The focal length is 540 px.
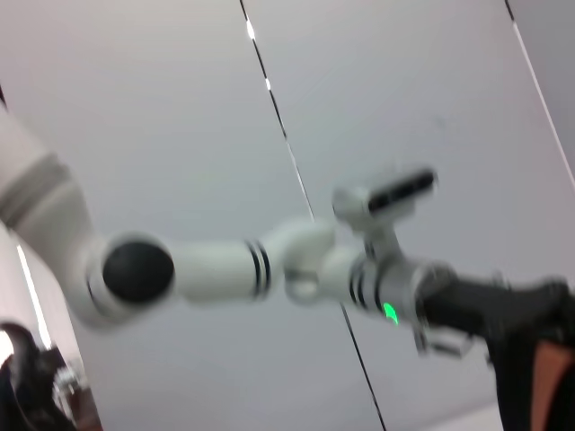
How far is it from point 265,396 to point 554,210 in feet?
1.785

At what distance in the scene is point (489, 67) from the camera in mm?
898

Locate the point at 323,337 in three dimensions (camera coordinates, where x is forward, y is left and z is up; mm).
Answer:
(842, -46, -186)

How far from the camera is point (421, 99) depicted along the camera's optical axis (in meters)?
0.885

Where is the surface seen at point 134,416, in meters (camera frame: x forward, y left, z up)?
(0.816, 0.237, -0.297)

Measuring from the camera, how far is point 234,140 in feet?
2.812

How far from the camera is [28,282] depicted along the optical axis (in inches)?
82.66

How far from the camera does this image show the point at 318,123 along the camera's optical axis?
870 millimetres

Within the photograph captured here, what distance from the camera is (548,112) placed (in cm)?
89.7

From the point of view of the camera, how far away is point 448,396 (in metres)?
0.842

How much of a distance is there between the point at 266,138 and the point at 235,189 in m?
0.094

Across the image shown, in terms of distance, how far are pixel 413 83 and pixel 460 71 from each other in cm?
8.1

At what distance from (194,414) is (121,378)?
121mm

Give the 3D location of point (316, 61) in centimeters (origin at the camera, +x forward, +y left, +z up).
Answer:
(87.8, -3.7, 25.1)

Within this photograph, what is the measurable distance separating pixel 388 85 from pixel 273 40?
7.82 inches

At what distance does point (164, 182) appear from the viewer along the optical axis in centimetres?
84.4

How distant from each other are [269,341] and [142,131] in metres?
0.380

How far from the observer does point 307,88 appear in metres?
0.874
